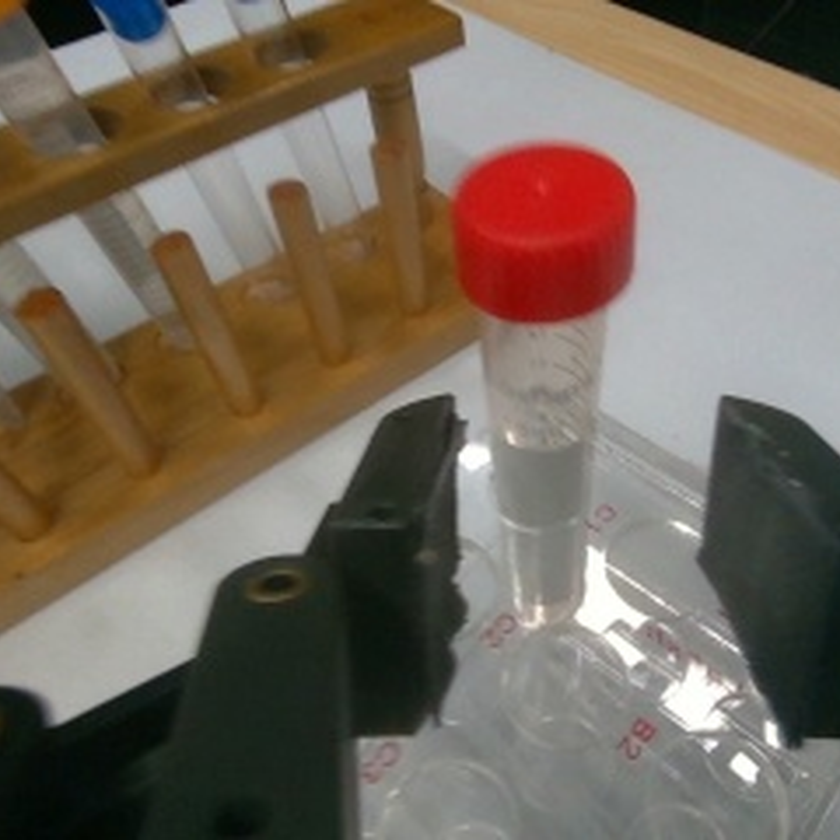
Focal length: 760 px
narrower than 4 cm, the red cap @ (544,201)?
Yep
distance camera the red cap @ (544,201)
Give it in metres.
0.082 m
